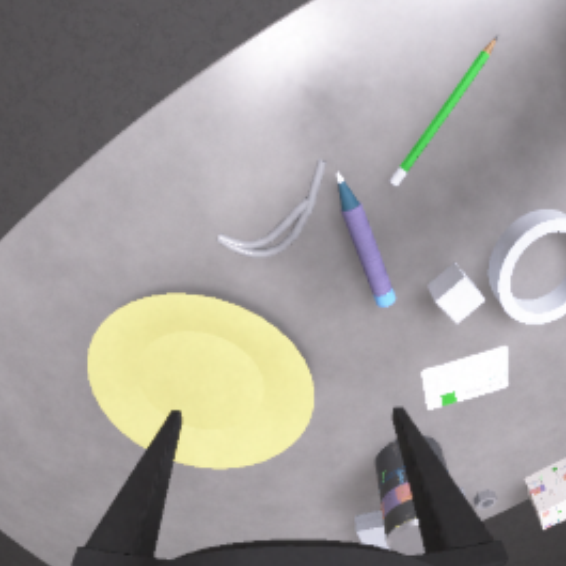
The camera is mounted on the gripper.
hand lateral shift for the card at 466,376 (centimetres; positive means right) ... 17.5
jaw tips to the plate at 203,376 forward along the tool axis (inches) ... 9.2
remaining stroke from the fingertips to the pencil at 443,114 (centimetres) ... 21.5
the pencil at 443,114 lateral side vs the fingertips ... right
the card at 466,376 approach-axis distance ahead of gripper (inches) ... 8.9
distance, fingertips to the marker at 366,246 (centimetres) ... 22.1
